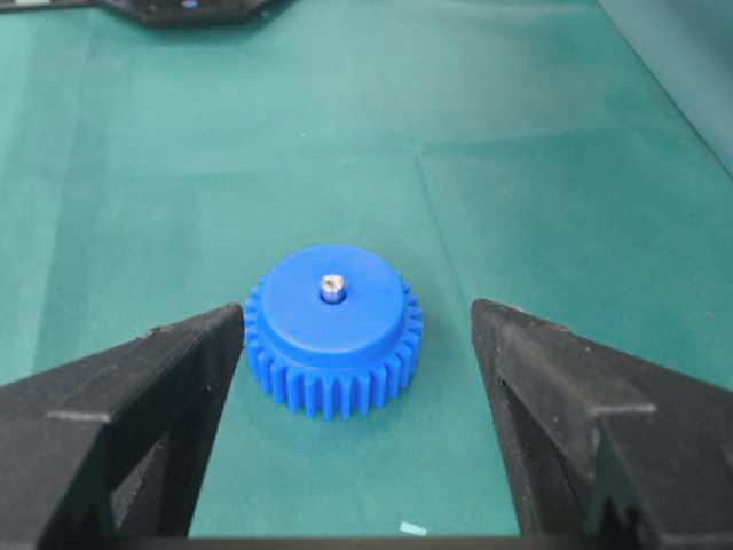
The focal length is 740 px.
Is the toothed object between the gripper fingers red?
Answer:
No, it is blue.
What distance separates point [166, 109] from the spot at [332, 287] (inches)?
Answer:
10.7 inches
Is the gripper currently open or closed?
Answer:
The gripper is open.
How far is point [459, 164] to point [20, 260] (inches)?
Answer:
11.4 inches
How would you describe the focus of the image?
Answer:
Slightly soft, but objects remain recognisable.
